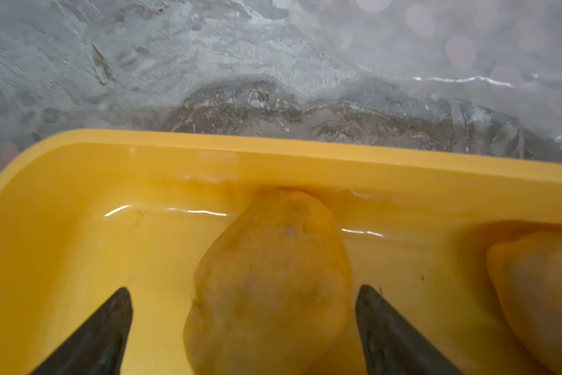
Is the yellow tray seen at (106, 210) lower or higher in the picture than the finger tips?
higher

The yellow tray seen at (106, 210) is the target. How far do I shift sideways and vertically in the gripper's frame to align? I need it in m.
left by 0.104, down by 0.034

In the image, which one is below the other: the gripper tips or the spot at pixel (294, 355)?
the spot at pixel (294, 355)

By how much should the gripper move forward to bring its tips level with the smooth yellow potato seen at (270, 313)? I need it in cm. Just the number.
0.7

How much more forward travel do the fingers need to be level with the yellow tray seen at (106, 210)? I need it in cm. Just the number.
9.2

